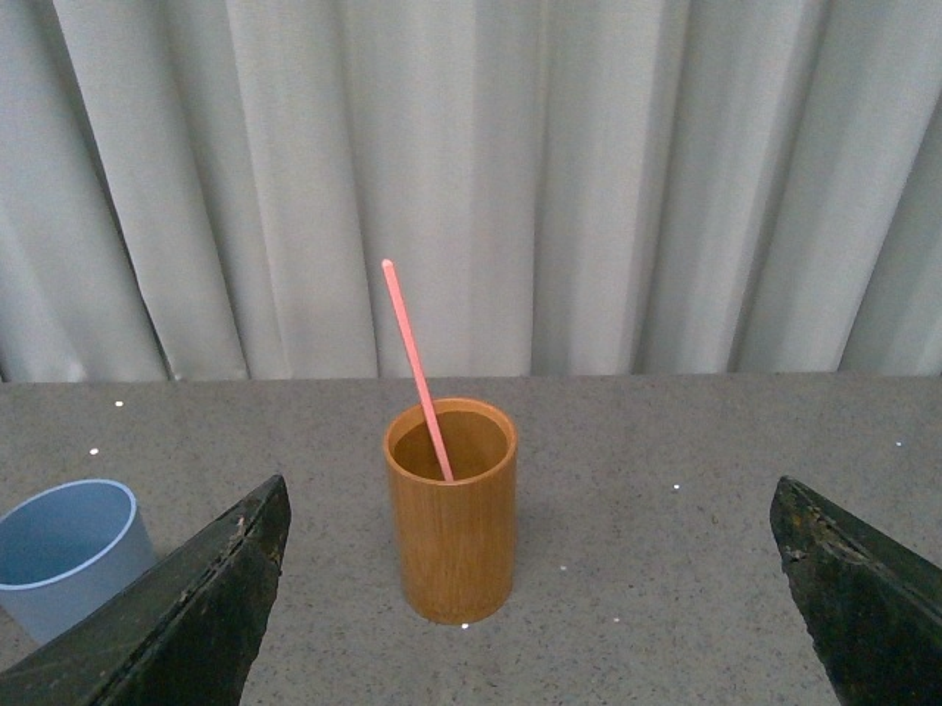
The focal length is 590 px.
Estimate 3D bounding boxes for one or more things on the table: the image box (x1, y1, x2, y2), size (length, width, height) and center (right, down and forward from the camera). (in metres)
- brown cup: [383, 399, 517, 624]; [0.080, 0.077, 0.126]; [-0.011, 0.107, 0.384] m

